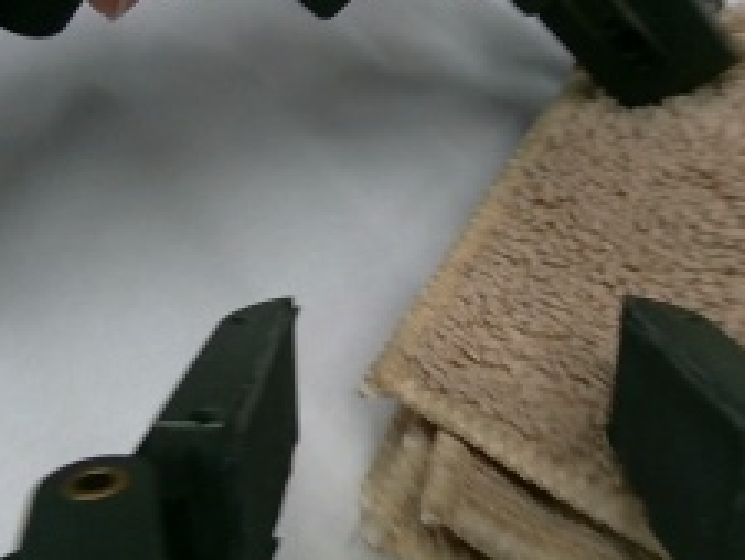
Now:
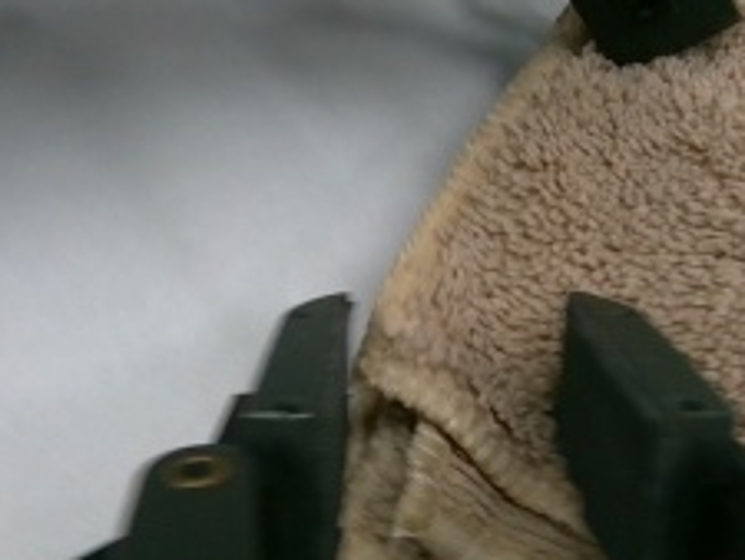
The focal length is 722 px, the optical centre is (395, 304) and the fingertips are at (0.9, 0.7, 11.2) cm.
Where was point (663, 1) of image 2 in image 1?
[656, 57]
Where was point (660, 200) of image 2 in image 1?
[673, 223]
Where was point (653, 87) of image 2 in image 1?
[663, 122]
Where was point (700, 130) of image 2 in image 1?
[707, 157]
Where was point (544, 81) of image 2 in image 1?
[559, 125]
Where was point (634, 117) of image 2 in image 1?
[645, 150]
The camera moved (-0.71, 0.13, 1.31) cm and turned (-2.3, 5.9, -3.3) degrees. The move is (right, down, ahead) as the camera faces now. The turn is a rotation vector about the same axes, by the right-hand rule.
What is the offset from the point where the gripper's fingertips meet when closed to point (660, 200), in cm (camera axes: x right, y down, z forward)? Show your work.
Same point in image 1: (673, 223)
Lens distortion: small
Corrected for the turn = (673, 223) rotated by (2.3, -5.9, 3.3) degrees = (597, 210)
Parallax in x = 597 - 660 = -63 px
Pixels from centre = 597 - 395 = 202 px
Depth = (focal length × move right - pixels from centre × move ahead) / parallax = (722 × (-0.71) - 202 × 1.31) / (-63) = (-512.62 - 264.62) / (-63) = -777.24 / (-63) = 12.3 cm
Right of the camera = (x - centre x) × depth / focal length = (660 - 395) × 12.3 / 722 = 4.5 cm
Down from the camera = (y - centre y) × depth / focal length = (200 - 304) × 12.3 / 722 = -1.8 cm
Offset = (right, down, depth) - fingertips = (4.5, -1.8, 12.3) - (0.9, 0.7, 11.2) = (3.6, -2.5, 1.1) cm
Between the fingers? no
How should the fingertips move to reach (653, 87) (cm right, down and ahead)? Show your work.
Same point in image 1: (663, 122)
Lens distortion: small
Corrected for the turn = (663, 122) rotated by (2.3, -5.9, 3.3) degrees = (594, 111)
Parallax in x = 594 - 653 = -59 px
Pixels from centre = 594 - 395 = 199 px
Depth = (focal length × move right - pixels from centre × move ahead) / parallax = (722 × (-0.71) - 199 × 1.31) / (-59) = (-512.62 - 260.69) / (-59) = -773.31 / (-59) = 13.1 cm
Right of the camera = (x - centre x) × depth / focal length = (653 - 395) × 13.1 / 722 = 4.7 cm
Down from the camera = (y - centre y) × depth / focal length = (87 - 304) × 13.1 / 722 = -3.9 cm
Offset = (right, down, depth) - fingertips = (4.7, -3.9, 13.1) - (0.9, 0.7, 11.2) = (3.8, -4.6, 1.9) cm
Between the fingers? no
